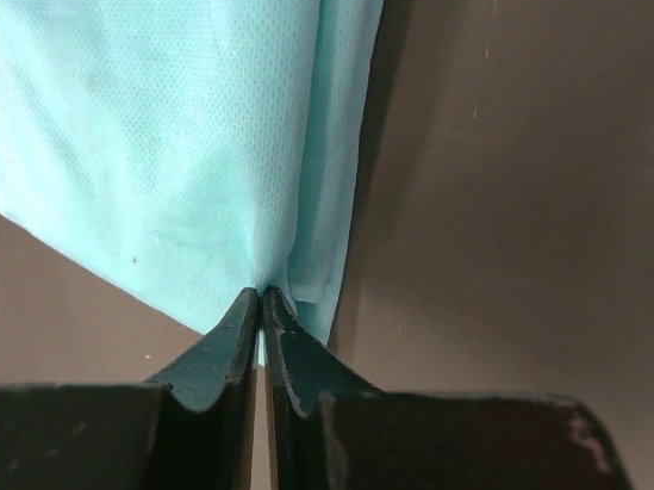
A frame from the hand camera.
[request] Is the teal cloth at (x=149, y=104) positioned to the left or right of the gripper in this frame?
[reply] Left, that's it.
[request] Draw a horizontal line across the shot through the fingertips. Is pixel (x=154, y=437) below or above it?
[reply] In the shot, pixel (x=154, y=437) is below the fingertips.
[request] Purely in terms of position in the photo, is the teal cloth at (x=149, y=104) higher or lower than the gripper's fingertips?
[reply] The teal cloth at (x=149, y=104) is higher in the photo.
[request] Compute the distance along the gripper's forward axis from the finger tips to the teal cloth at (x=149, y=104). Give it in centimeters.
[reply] Roughly 4.7 cm ahead of the tips.
